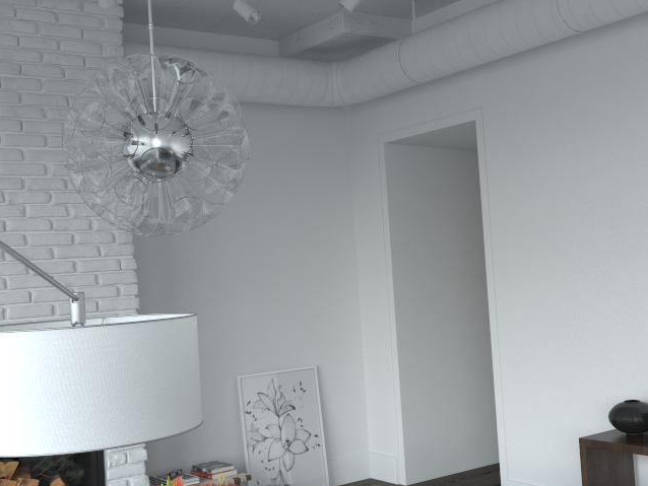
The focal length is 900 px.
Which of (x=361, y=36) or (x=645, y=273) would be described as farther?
(x=361, y=36)

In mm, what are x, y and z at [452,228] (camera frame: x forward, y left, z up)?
(6766, -970, 107)

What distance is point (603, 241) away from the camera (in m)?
4.87

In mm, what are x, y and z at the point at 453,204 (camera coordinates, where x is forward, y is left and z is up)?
(6786, -981, 292)

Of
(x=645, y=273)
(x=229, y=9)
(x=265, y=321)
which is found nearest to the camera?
(x=645, y=273)

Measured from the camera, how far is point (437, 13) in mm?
5920

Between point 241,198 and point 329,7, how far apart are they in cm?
142

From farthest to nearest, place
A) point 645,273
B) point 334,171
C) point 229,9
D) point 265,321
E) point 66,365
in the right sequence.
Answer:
point 334,171, point 265,321, point 229,9, point 645,273, point 66,365

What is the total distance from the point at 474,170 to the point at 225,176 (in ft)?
14.9

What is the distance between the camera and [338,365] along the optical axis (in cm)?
658

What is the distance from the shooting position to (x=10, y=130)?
479cm

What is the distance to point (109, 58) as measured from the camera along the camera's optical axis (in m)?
5.12

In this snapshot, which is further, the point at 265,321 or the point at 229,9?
the point at 265,321

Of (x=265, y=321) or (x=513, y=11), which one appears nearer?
(x=513, y=11)

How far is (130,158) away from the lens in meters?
2.65

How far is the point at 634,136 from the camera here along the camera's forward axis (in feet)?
15.4

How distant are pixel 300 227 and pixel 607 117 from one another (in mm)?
2443

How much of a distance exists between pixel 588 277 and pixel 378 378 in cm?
210

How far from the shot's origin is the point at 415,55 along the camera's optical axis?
17.9ft

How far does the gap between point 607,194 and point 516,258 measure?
2.53 ft

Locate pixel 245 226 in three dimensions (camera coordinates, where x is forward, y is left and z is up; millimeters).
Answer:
(6222, 541, 112)

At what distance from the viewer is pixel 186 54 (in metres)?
5.54

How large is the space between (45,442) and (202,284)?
4.57 m
